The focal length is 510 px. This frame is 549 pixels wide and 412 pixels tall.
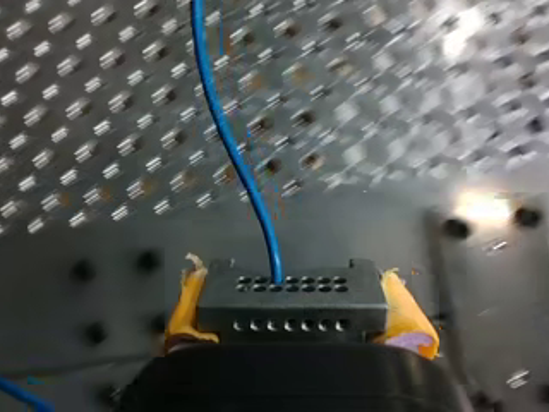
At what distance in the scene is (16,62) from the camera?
0.240m

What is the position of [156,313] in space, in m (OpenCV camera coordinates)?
(-0.054, 0.049, 0.238)

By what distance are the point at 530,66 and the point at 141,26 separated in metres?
0.173

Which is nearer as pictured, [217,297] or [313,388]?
[313,388]

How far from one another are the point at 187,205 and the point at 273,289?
5.00 inches

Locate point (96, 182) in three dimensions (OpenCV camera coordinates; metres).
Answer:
(-0.081, -0.011, 0.239)

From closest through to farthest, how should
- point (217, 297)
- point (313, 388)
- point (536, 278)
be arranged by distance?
point (313, 388)
point (217, 297)
point (536, 278)

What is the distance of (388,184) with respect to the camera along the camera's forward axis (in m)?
0.231

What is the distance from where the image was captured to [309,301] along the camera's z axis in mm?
111

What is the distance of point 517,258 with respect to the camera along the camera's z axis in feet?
0.737

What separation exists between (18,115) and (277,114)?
0.118 m

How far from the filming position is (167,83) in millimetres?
236

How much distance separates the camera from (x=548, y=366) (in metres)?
0.224

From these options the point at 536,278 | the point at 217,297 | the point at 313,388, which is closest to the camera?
the point at 313,388

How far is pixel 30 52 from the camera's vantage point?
240 millimetres

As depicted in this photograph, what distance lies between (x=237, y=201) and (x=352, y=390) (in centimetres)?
16.8

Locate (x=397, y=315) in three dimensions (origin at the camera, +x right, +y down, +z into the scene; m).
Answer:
(0.028, 0.025, 0.115)

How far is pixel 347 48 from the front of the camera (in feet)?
0.760

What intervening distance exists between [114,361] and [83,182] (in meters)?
0.084

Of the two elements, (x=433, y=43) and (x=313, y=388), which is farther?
(x=433, y=43)

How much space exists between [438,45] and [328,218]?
90 mm

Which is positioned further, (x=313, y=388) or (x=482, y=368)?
(x=482, y=368)

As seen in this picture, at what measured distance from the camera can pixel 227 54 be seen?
0.770 ft
